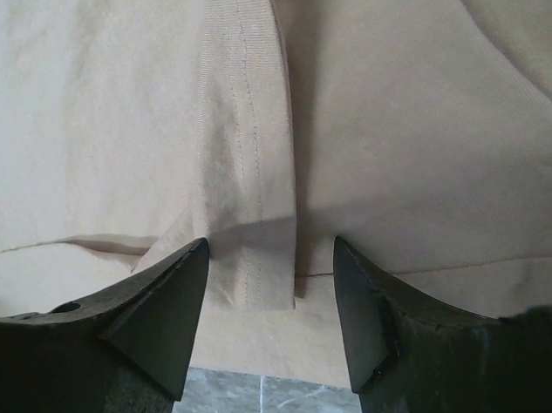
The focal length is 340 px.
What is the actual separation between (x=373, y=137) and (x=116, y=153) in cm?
15.3

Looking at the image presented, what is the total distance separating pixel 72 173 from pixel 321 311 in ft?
0.62

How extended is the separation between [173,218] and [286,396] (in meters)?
0.13

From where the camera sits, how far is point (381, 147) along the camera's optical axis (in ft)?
0.42

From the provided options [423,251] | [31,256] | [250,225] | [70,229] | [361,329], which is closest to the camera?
[361,329]

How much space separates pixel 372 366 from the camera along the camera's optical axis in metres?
0.08

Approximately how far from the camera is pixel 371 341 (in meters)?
0.09

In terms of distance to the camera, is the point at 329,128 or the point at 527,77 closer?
the point at 527,77

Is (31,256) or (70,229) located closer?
(70,229)

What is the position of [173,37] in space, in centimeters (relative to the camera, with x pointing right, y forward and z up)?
(-4.7, 15.7, 7.8)

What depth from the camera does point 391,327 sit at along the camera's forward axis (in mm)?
70

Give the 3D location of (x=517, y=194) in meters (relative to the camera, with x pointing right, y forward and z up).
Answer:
(0.081, 0.112, 0.004)

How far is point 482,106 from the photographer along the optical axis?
0.11 metres

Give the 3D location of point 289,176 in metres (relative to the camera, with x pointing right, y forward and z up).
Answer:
(0.006, 0.142, 0.012)

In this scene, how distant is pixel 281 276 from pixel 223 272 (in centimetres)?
3.0

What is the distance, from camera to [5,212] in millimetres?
310

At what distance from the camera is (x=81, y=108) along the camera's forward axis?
0.21 metres

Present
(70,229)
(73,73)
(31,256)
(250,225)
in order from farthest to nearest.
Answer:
(31,256) → (70,229) → (73,73) → (250,225)

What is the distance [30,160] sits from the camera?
257 millimetres

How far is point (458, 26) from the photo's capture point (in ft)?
0.34

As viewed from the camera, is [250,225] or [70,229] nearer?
[250,225]

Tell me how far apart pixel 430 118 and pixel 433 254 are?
53 mm
